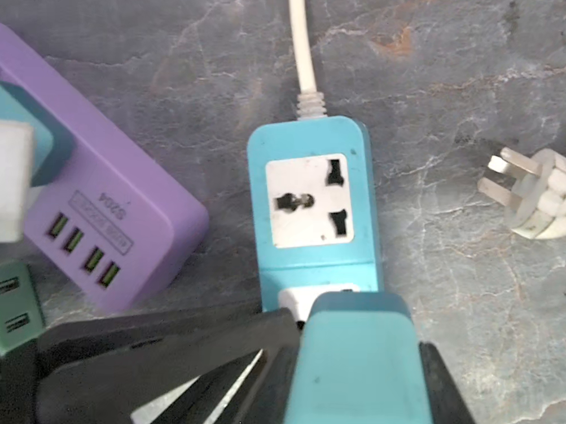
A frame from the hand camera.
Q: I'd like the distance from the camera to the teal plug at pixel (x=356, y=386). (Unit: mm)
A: 74
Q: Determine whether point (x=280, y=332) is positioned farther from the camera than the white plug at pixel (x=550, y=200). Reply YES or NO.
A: YES.
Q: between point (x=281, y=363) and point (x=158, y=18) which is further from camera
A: point (x=158, y=18)
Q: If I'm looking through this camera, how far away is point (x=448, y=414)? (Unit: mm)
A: 72
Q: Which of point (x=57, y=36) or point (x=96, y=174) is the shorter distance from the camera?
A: point (x=96, y=174)
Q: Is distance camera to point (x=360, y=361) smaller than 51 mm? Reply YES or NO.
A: NO.
